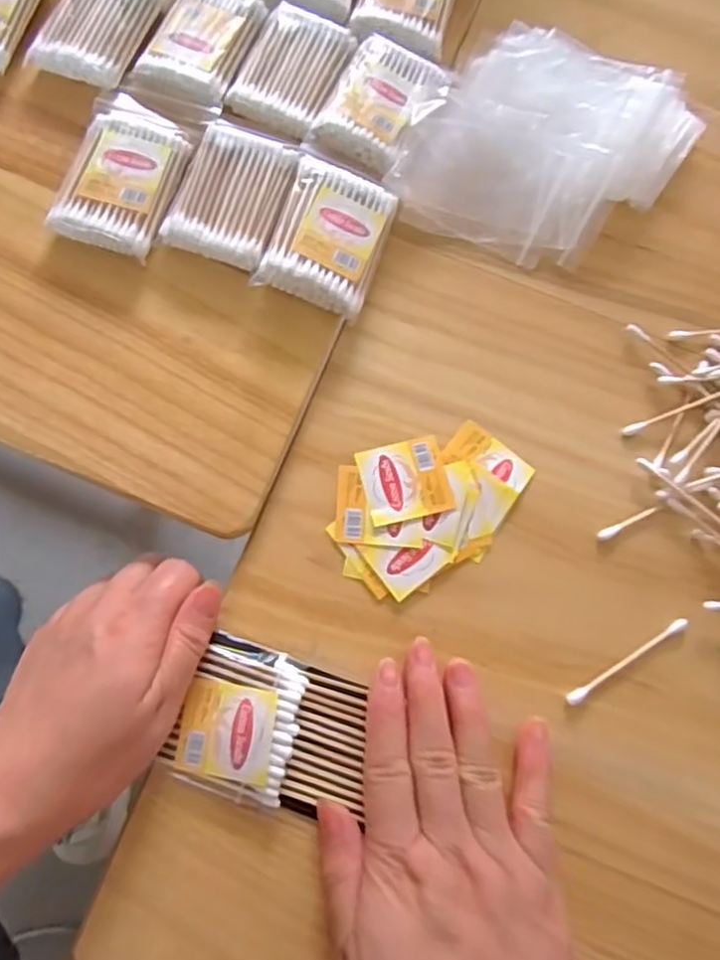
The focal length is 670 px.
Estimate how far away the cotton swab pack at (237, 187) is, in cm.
36.9
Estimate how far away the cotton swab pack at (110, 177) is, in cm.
37.3
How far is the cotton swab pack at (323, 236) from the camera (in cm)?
36.3
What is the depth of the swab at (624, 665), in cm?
32.4
